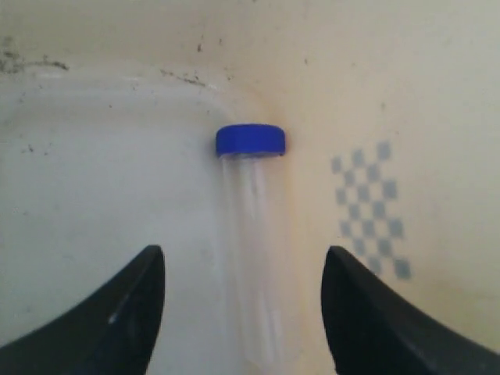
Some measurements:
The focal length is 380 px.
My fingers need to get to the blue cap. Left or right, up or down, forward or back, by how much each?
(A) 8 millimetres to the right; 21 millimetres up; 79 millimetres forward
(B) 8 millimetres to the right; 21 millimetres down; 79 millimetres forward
(A) 8 millimetres to the right; 21 millimetres up; 79 millimetres forward

